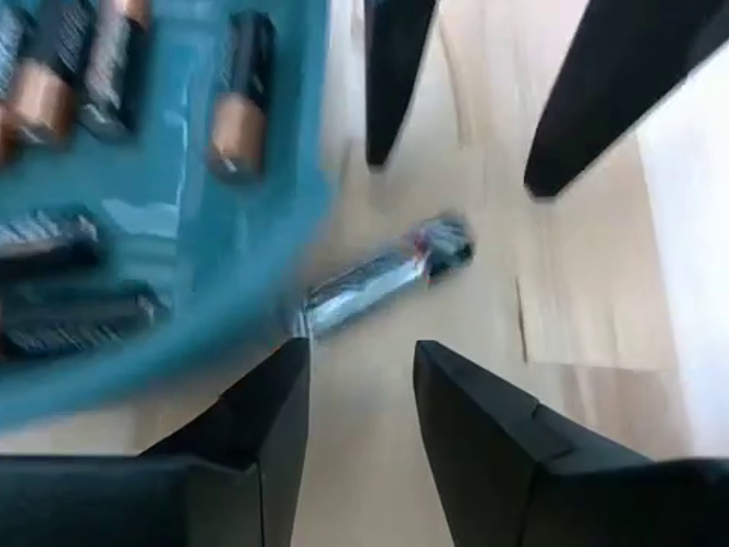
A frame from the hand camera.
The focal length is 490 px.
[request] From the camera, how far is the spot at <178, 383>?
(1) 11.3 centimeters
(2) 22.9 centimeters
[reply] (1)
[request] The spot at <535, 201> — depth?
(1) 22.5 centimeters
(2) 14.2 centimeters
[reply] (2)
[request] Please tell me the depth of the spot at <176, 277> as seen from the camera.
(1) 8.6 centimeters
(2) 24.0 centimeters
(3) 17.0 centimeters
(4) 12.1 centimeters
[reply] (4)
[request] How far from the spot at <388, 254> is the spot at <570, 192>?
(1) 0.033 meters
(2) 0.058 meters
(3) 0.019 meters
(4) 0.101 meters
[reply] (2)
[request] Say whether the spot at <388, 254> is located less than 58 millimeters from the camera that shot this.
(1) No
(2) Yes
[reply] (1)
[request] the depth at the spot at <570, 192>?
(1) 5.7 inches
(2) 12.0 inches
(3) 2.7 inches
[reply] (1)
